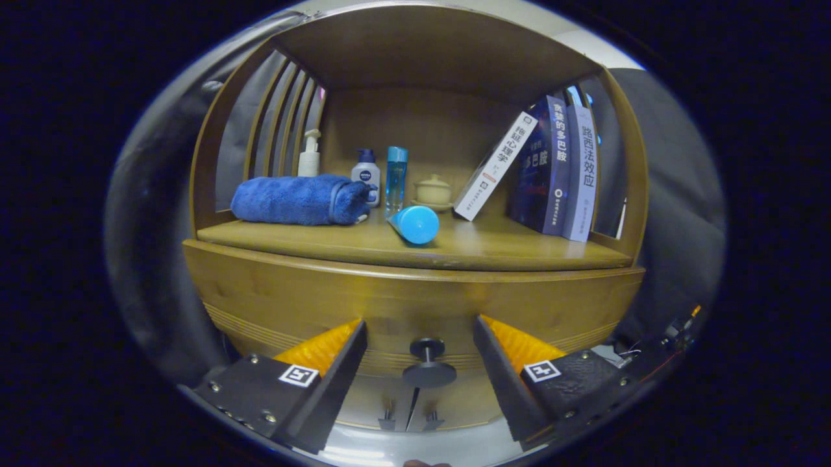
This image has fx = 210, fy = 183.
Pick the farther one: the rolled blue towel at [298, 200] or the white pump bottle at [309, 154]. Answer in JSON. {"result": "white pump bottle"}
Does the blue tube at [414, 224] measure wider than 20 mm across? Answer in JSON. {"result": true}
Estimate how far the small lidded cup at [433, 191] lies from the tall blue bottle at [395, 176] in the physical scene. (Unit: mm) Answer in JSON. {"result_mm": 84}
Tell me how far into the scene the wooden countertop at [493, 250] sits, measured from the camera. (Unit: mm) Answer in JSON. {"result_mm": 179}
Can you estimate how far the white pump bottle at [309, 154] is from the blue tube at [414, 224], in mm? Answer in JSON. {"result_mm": 358}
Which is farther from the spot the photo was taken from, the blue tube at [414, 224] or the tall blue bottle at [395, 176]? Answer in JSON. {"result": "tall blue bottle"}
